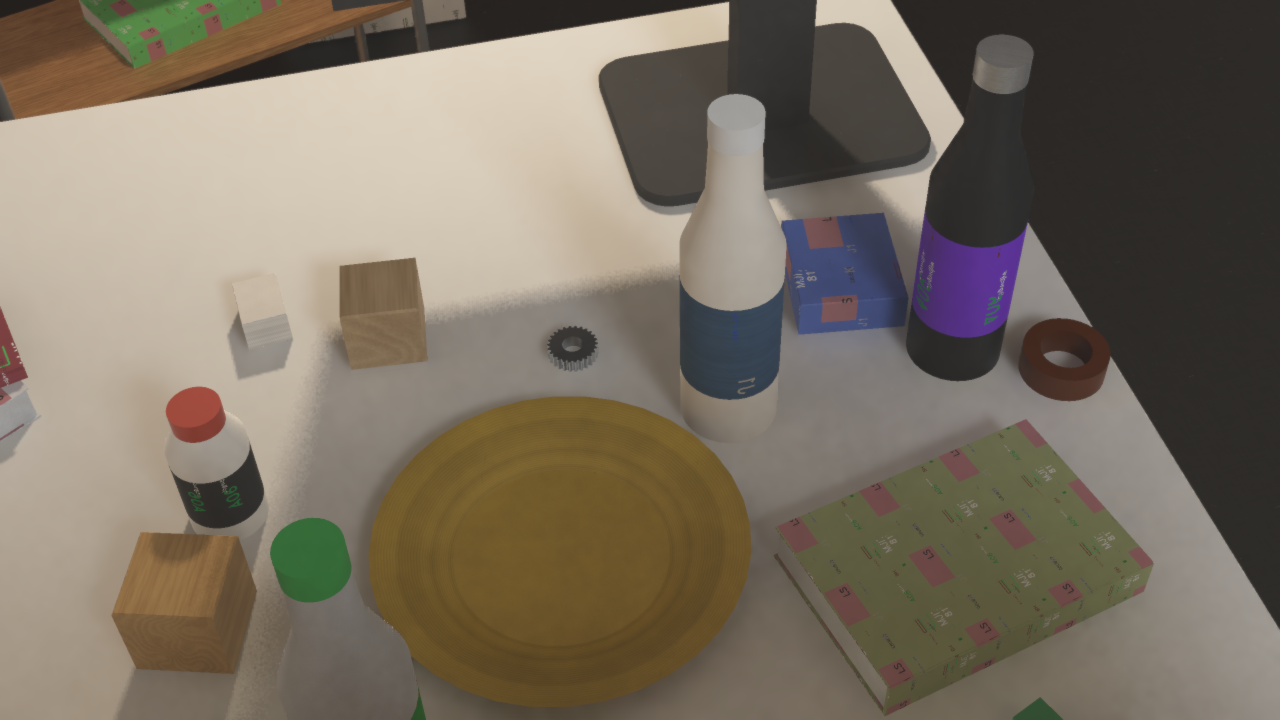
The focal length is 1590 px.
Operator: Between the bottle at (974, 223) and the monitor at (775, 70), which is further from where the shot was taken?
1: the bottle
2: the monitor
Robot: 2
Operator: the depth at the box at (843, 274)?
1: 103.2 centimeters
2: 197.4 centimeters
Robot: 1
Operator: Guess how far pixel (627, 690) is from the lens.
1: 83.8 centimeters
2: 261.9 centimeters
3: 148.1 centimeters
4: 463.2 centimeters
Robot: 1
Operator: Need depth of pixel (638, 93) from the camera.
1: 17.2 centimeters
2: 32.8 centimeters
3: 119.4 centimeters
4: 62.6 centimeters
Robot: 3
Operator: Pixel (157, 405) is how far from the camera?
1: 68.7 centimeters
2: 147.3 centimeters
3: 100.6 centimeters
Robot: 3
Operator: Guess how far pixel (385, 575) is from the lens.
1: 89.3 centimeters
2: 41.1 centimeters
3: 18.9 centimeters
Robot: 1
